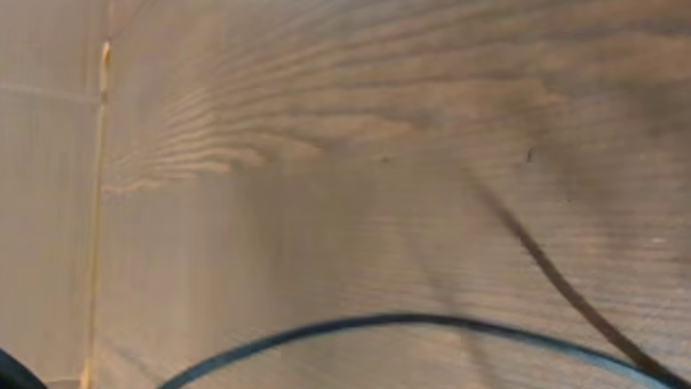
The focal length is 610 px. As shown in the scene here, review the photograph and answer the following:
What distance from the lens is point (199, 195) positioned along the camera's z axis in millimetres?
536

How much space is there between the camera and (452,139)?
0.276m

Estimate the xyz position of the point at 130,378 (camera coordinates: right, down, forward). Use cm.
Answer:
(-23.7, 20.5, 67.6)

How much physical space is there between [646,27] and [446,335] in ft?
0.485

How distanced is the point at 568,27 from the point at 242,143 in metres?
0.293

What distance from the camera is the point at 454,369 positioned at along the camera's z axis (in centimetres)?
26.0

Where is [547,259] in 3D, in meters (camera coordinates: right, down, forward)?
(0.077, 0.025, 0.224)

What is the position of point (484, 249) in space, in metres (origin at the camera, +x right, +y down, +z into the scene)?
(0.059, 0.024, 0.253)

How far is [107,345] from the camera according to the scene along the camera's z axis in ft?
2.508

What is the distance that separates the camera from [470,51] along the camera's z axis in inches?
10.66

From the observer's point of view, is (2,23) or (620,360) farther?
(2,23)

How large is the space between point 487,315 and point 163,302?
425 mm

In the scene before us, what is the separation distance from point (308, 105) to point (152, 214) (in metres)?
0.320

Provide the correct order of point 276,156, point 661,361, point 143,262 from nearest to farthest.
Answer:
point 661,361 < point 276,156 < point 143,262

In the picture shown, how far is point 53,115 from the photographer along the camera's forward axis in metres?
0.843

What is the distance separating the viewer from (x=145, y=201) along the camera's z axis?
2.215 feet

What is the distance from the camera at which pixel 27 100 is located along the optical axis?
0.828 metres

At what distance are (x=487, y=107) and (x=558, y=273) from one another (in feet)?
0.262

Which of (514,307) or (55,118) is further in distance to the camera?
(55,118)

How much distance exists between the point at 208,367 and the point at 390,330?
0.796 ft

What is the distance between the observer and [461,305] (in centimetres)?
26.0

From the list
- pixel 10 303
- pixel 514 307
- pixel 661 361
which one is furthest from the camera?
pixel 10 303

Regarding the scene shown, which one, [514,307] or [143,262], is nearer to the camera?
[514,307]
